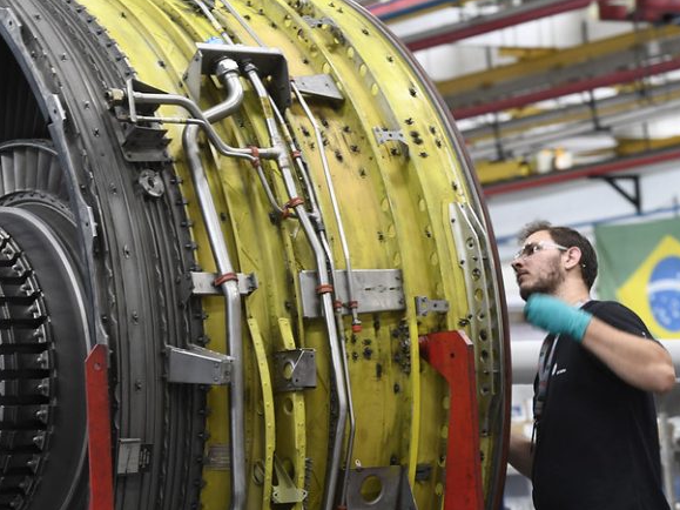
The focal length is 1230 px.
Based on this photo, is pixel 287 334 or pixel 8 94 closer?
pixel 287 334

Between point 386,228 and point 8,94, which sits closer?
point 386,228

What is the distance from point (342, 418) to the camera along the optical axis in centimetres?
282

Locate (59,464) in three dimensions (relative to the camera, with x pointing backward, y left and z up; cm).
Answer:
(-292, 66, -50)

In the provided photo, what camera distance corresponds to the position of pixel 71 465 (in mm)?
2927

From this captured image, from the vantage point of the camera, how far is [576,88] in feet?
46.8

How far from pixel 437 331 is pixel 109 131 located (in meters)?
0.94

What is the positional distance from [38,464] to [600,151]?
55.9 feet

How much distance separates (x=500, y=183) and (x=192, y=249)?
54.1 ft

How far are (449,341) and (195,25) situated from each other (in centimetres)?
103

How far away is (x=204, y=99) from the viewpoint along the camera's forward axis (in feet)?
9.82

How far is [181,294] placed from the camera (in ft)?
9.02

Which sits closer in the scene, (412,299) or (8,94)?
(412,299)

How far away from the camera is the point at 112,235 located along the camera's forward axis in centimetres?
268

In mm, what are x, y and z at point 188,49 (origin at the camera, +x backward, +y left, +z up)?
(-3075, 379, 513)

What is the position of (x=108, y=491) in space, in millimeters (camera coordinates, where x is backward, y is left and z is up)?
(-2519, 473, -484)

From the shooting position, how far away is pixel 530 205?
19691 mm

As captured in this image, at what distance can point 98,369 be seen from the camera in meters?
2.54

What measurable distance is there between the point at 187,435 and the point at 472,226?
0.92 metres

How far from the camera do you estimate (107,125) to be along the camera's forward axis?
9.14ft

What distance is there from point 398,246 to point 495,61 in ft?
40.2
